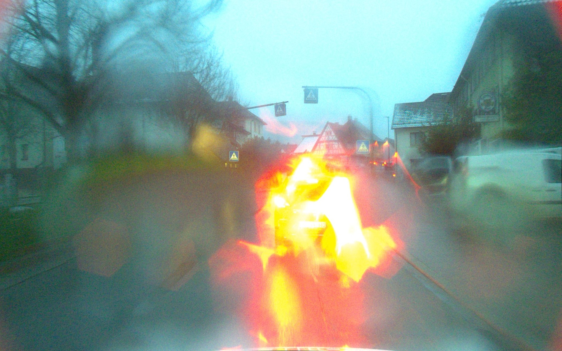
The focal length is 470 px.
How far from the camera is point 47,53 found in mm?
11693

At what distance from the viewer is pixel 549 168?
11044 millimetres

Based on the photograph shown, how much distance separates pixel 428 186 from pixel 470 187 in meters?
11.0

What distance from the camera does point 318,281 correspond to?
30.4ft

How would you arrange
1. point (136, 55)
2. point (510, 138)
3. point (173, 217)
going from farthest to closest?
point (510, 138), point (173, 217), point (136, 55)

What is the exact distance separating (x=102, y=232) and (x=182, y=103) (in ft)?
61.8

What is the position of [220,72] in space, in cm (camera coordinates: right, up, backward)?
(-370, 542, -2698)

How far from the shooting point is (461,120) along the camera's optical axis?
2748 cm

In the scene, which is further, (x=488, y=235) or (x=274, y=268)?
(x=488, y=235)

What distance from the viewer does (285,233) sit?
369 inches

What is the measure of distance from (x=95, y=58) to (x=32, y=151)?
36.9m

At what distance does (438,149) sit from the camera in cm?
2802

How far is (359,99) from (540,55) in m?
9.66

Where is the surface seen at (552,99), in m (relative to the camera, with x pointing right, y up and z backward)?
(11.24, 2.95, -19.92)

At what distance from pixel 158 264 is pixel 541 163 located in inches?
352

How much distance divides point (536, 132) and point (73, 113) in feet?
59.4

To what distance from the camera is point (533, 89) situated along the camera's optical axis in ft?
65.7

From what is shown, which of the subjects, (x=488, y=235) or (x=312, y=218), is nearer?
(x=312, y=218)

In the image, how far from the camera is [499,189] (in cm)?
1115

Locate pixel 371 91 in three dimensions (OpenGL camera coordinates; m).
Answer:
(4.91, 4.39, -26.86)

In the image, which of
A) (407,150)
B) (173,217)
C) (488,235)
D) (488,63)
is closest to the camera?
(488,235)

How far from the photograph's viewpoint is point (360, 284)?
662cm

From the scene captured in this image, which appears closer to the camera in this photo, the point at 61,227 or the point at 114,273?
the point at 114,273
